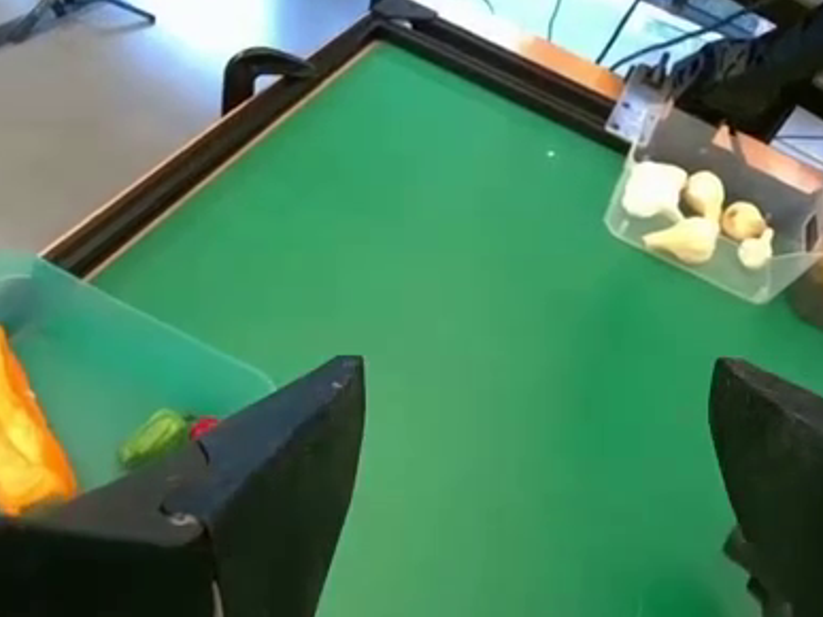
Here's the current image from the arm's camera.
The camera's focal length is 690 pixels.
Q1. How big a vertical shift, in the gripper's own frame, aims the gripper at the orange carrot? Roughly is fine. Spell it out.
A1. Fourteen centimetres down.

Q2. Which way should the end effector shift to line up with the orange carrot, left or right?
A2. Left.

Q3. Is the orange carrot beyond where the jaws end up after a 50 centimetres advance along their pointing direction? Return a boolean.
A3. False

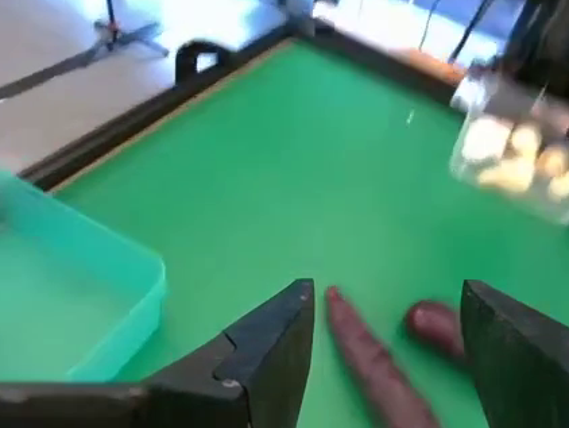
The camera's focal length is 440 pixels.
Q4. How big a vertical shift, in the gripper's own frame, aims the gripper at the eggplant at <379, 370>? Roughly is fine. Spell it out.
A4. Sixteen centimetres down.

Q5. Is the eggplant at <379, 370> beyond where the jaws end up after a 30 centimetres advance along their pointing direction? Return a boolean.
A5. False

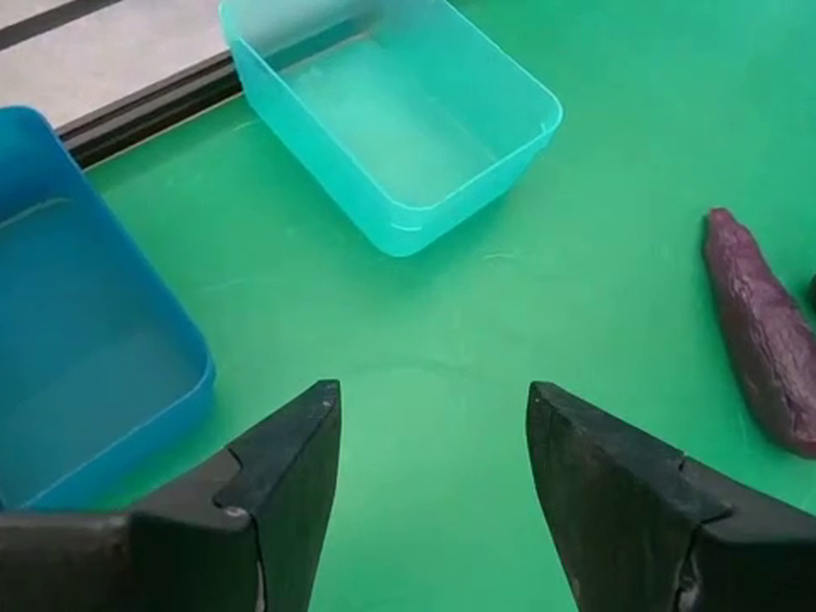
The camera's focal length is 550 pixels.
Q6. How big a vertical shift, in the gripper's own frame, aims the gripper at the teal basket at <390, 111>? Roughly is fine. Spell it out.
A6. Six centimetres up.

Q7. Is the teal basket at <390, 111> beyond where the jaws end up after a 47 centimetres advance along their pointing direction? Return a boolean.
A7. False

